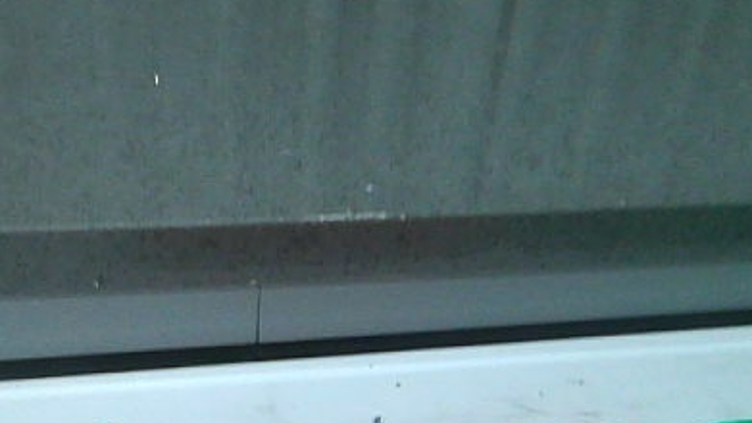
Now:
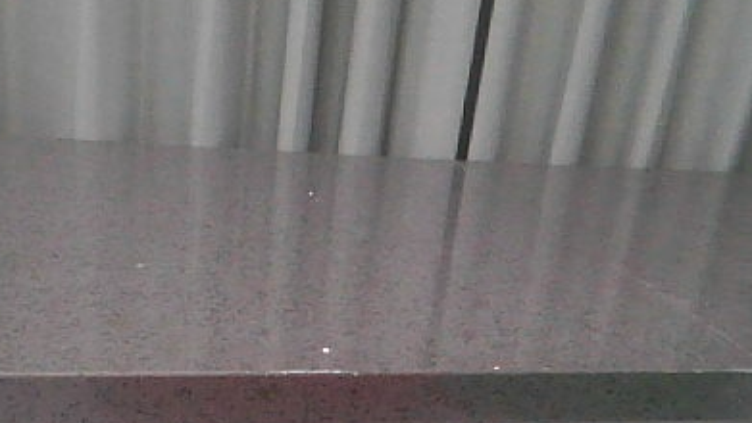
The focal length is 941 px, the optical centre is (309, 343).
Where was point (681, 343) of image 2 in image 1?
out of view
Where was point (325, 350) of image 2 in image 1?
[369, 188]
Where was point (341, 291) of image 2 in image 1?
[386, 105]
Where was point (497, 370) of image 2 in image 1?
[564, 206]
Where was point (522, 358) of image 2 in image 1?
[594, 190]
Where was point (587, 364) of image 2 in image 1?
[669, 196]
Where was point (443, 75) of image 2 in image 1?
out of view
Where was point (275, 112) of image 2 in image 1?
out of view
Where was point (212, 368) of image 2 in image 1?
[240, 216]
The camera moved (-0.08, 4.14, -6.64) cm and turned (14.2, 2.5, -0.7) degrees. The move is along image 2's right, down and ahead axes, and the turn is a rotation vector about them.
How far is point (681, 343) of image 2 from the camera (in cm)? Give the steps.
Same point in image 1: out of view, so can't triangulate
Depth ≈ 67.8 cm
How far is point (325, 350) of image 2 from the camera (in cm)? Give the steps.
Same point in image 1: (369, 188)
Lens distortion: small
With the camera's turn undone = (369, 188) rotated by (-14.2, -2.5, 0.7) degrees = (328, 423)
Parallax in y = 423 - 350 = 73 px
Pixels from centre = 423 - 343 = 80 px
Depth = (focal length * move down - pixels from centre * move ahead) / parallax = (941 * 4.14 - 80 * (-6.64)) / 73 = (3895.74 - (-531.2)) / 73 = 4426.94 / 73 = 60.6 cm
